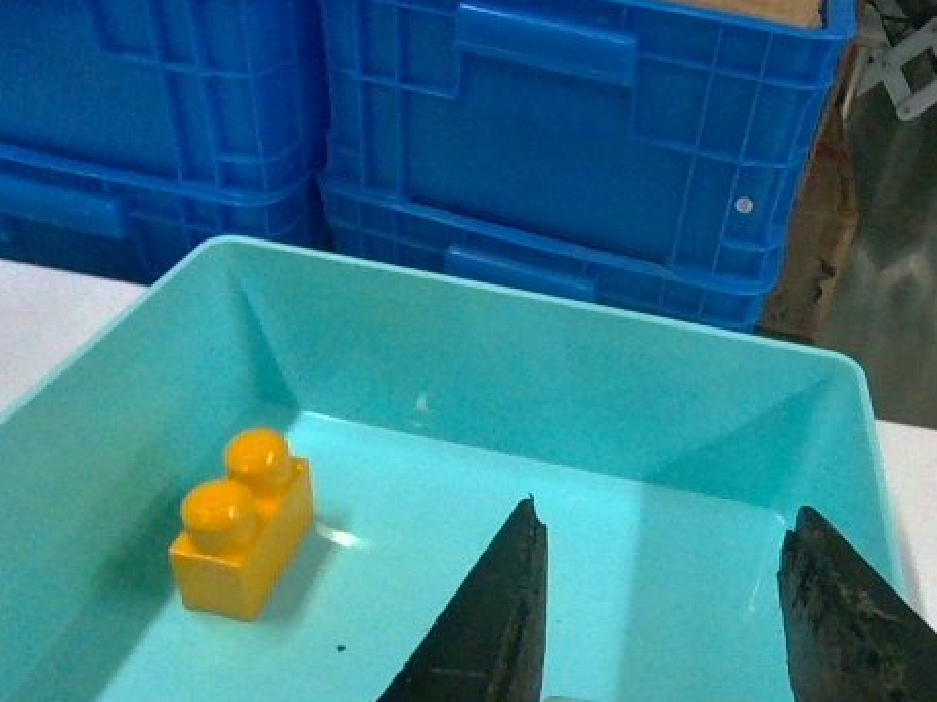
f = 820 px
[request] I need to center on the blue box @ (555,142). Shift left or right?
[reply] left
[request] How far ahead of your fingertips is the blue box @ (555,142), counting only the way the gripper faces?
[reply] 41.3 centimeters
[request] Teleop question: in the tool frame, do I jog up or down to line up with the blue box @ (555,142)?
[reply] down
